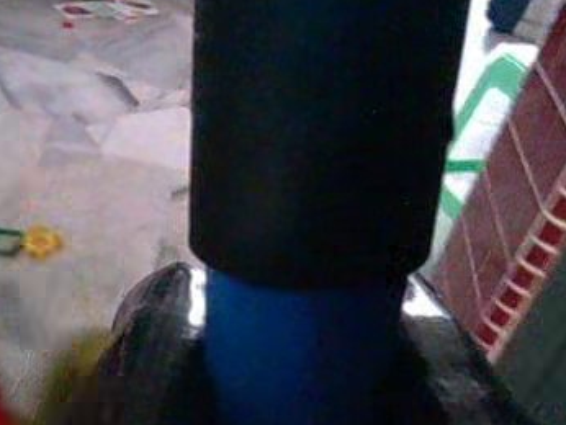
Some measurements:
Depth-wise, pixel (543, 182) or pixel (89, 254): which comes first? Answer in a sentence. Comparing pixel (543, 182) with pixel (89, 254), the nearer to the camera is pixel (543, 182).
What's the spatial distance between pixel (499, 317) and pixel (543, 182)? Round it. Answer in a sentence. From pixel (499, 317) to pixel (543, 182) it is 4 inches.
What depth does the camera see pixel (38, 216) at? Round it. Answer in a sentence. Looking through the camera, pixel (38, 216) is about 50 inches away.
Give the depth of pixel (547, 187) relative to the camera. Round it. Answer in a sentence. In camera coordinates, pixel (547, 187) has a depth of 17 inches.
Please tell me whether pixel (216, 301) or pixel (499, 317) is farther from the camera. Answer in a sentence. When pixel (216, 301) and pixel (499, 317) are compared by camera distance, the farther is pixel (499, 317).
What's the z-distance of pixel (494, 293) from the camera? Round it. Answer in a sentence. The camera sees pixel (494, 293) at a depth of 18 inches.
